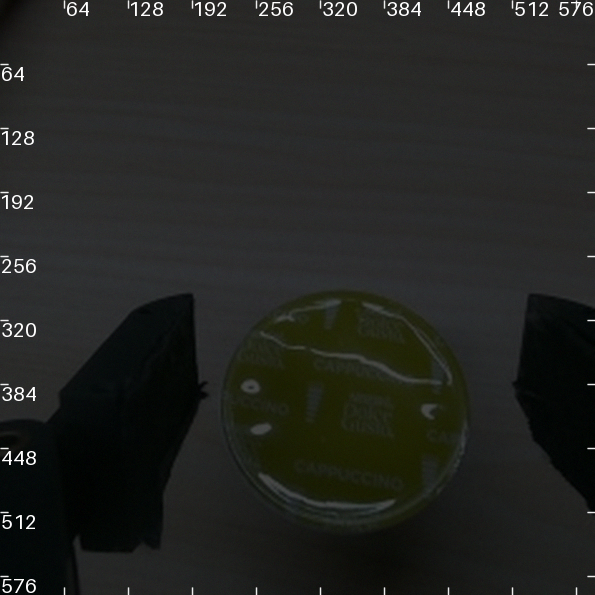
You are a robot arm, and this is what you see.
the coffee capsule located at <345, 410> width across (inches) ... 1.8
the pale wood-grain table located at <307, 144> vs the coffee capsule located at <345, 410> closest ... coffee capsule
